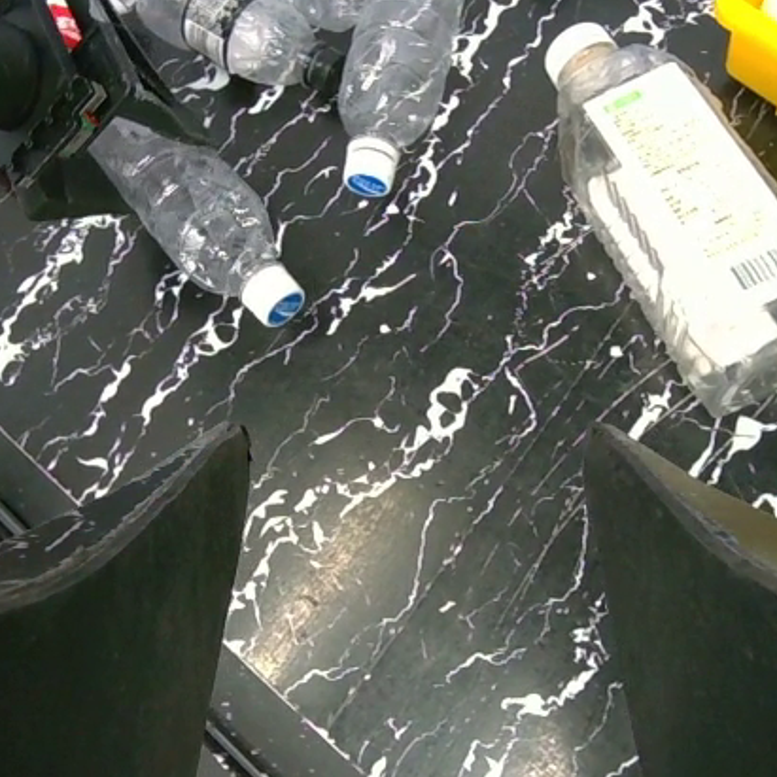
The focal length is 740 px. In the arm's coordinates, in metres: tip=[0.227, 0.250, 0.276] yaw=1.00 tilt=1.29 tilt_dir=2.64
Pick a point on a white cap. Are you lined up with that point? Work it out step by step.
White cap: at (271, 293)
Where the gripper would land, going straight down: (545, 582)
Error right in the image ≈ -0.138 m
Error up in the image ≈ 0.157 m
Image right, in the arm's axes = (cos(yaw), sin(yaw)) = (cos(1.00), sin(1.00)) = (0.540, 0.841)
Image up, in the arm's axes = (-sin(yaw), cos(yaw)) = (-0.841, 0.540)
Move = error right × image right + error up × image up = -0.138 × (0.540, 0.841) + 0.157 × (-0.841, 0.540) = (-0.207, -0.031) m
Goal = tip + move = (0.227, 0.250) + (-0.207, -0.031) = (0.020, 0.219) m
Length of the move = √((-0.207)² + (-0.031)²) = 0.209 m
Lined up (within 0.02 m)? 0.209 ≥ 0.02, so no
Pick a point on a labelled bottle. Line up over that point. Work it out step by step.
Labelled bottle: at (753, 305)
Where the gripper would land, going straight down: (545, 582)
Error right in the image ≈ 0.107 m
Error up in the image ≈ 0.105 m
Image right, in the arm's axes = (cos(yaw), sin(yaw)) = (cos(1.00), sin(1.00)) = (0.540, 0.841)
Image up, in the arm's axes = (-sin(yaw), cos(yaw)) = (-0.841, 0.540)
Move = error right × image right + error up × image up = 0.107 × (0.540, 0.841) + 0.105 × (-0.841, 0.540) = (-0.031, 0.147) m
Goal = tip + move = (0.227, 0.250) + (-0.031, 0.147) = (0.196, 0.397) m
Length of the move = √((-0.031)² + 0.147²) = 0.150 m
Lined up already (within 0.02 m)? 0.150 ≥ 0.02, so no
